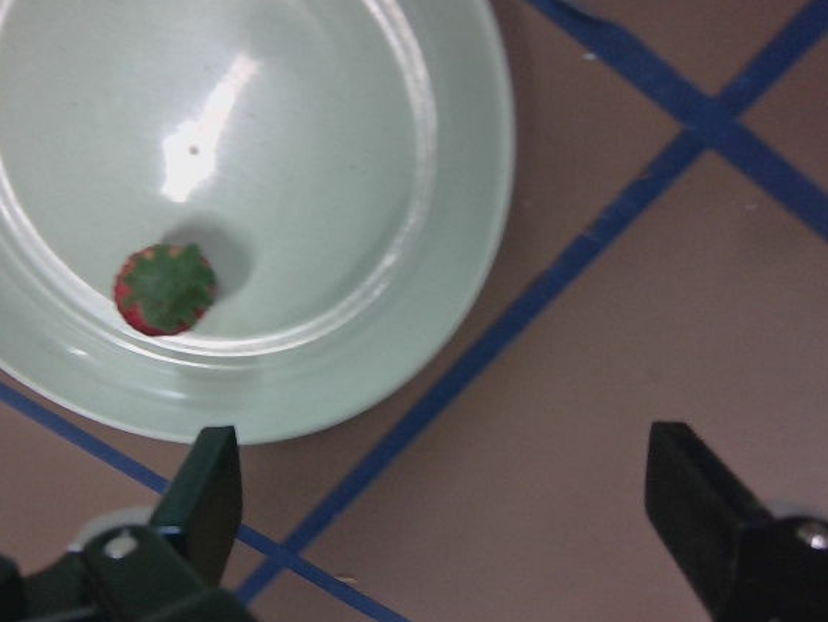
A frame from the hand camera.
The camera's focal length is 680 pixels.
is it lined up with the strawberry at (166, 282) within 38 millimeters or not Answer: no
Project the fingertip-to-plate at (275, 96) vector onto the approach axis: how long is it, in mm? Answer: approximately 57 millimeters
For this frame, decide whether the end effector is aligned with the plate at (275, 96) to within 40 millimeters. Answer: no
